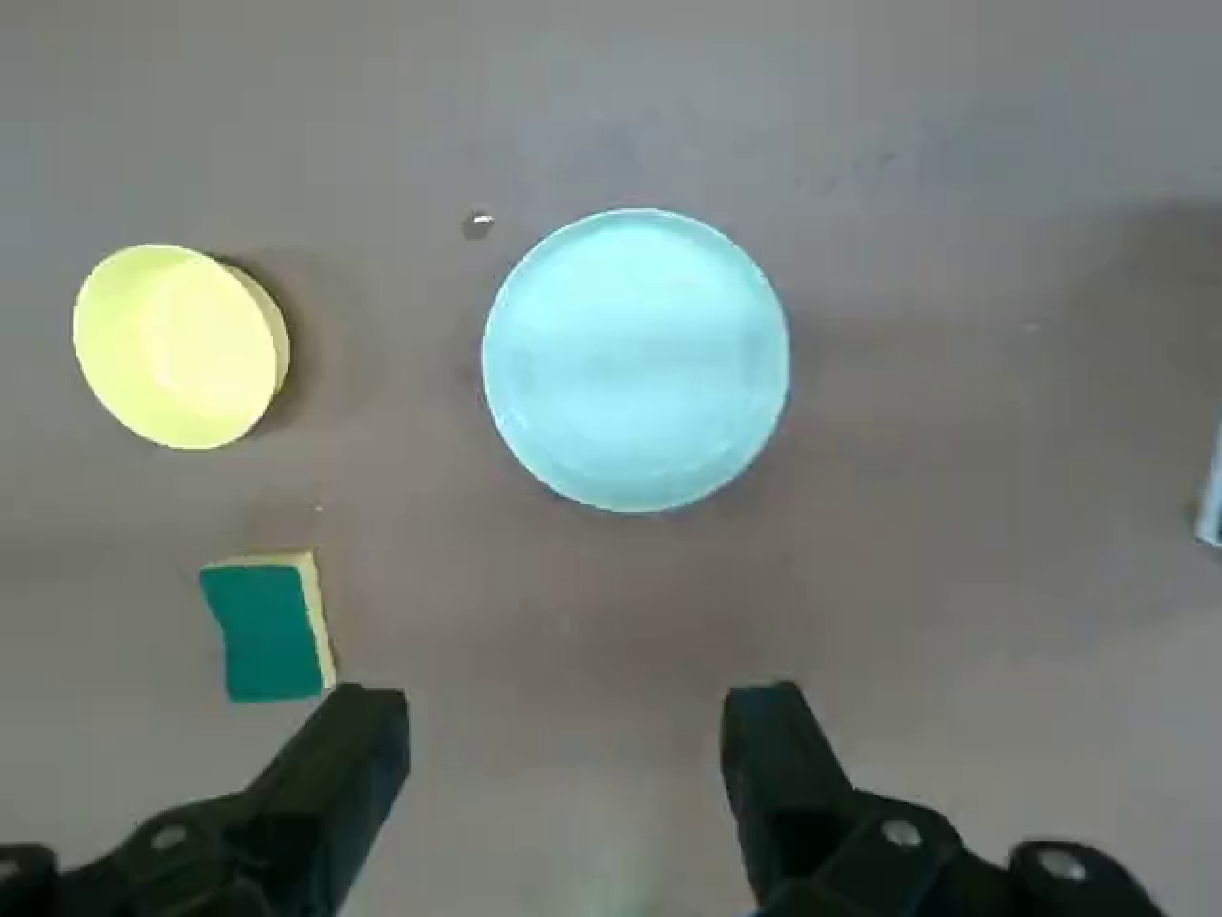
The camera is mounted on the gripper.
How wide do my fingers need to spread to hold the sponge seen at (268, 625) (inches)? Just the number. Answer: 2.8
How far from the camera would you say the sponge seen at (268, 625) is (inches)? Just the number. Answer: 19.7
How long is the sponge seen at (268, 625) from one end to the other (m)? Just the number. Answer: 0.106
